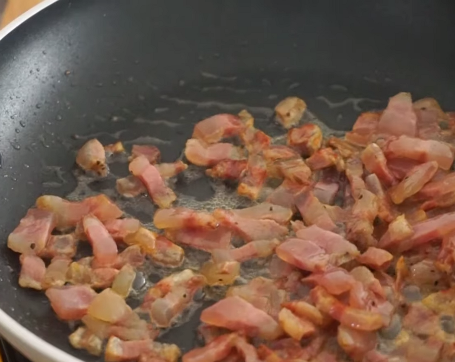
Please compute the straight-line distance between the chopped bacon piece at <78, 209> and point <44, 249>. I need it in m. 0.021 metres
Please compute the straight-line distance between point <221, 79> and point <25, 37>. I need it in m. 0.087 metres
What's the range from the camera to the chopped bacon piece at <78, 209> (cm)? 36.9 centimetres
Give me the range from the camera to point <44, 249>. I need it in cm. 35.8 centimetres
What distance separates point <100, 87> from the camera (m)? 0.411 metres
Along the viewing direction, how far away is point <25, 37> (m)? 0.391 metres
